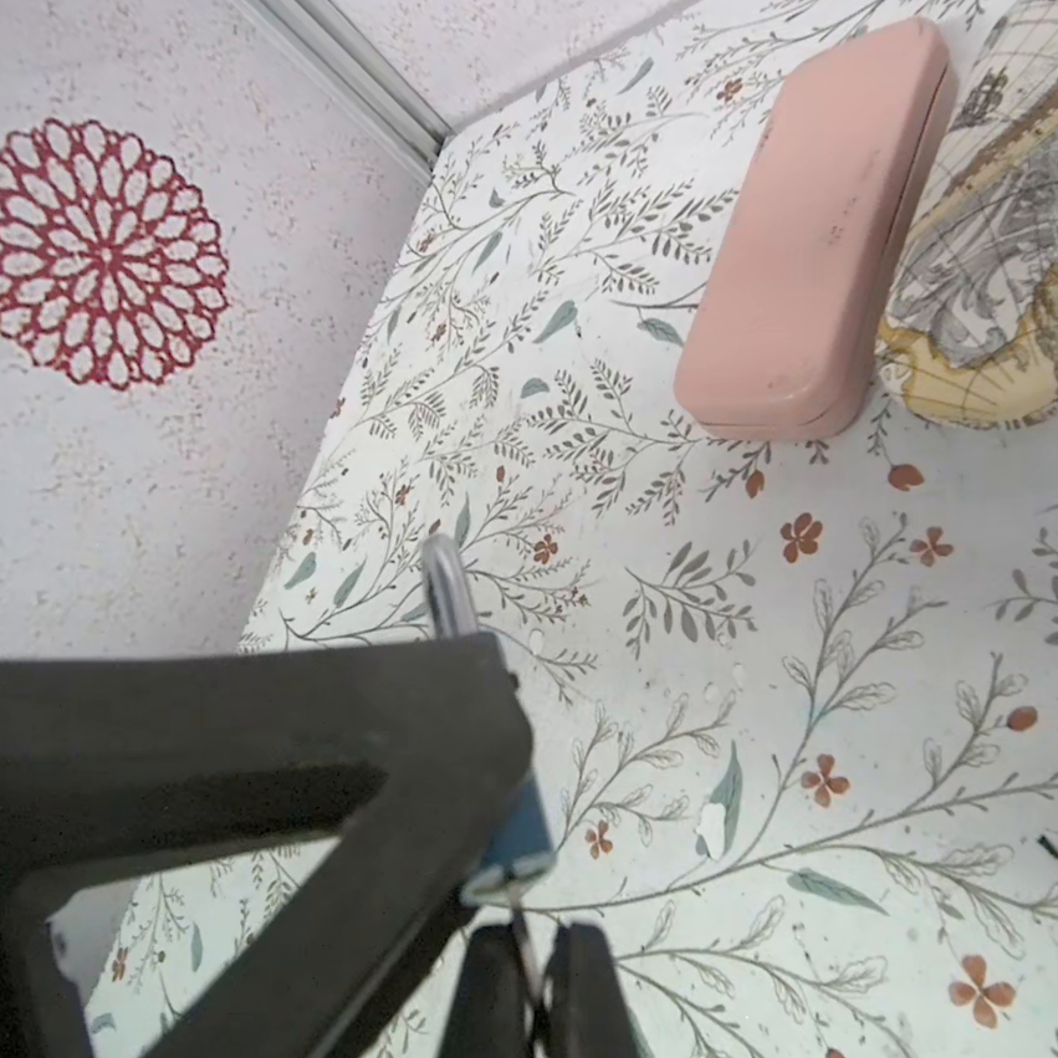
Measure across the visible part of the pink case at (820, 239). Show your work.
Actual size ≈ 16.6 cm
Edges: (751, 437), (897, 22)
Size in pixels = √((897 - 751)² + (437 - 22)²) = 440 px
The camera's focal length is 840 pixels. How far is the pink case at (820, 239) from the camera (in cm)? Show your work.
Distance from the camera = focal length · actual size / size in pixels = 840 · 16.6 / 440 = 31.7 cm
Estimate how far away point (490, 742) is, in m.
0.088
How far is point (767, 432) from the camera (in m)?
0.314
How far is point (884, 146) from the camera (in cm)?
30.4
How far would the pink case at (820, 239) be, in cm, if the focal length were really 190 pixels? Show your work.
Distance from the camera = focal length · actual size / size in pixels = 190 · 16.6 / 440 = 7.2 cm
